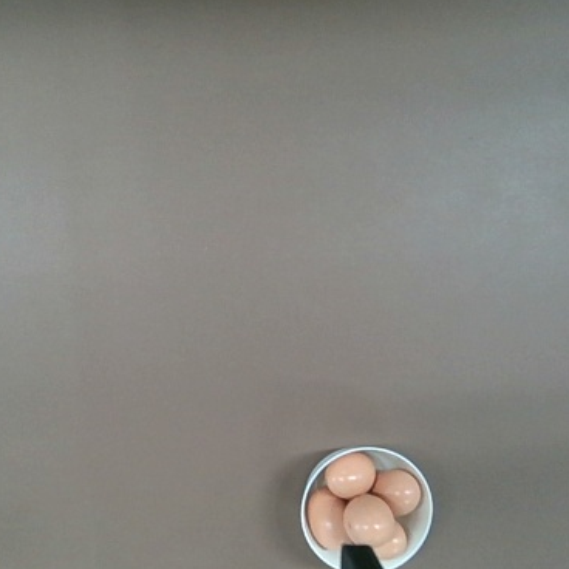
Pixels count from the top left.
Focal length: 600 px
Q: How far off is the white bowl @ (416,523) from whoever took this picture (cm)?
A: Approx. 53.4 cm
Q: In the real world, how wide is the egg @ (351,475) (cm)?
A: Approx. 4.4 cm
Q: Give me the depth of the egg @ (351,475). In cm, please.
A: Approx. 51.7 cm
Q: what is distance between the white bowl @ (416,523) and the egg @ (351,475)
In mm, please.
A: Approx. 81 mm
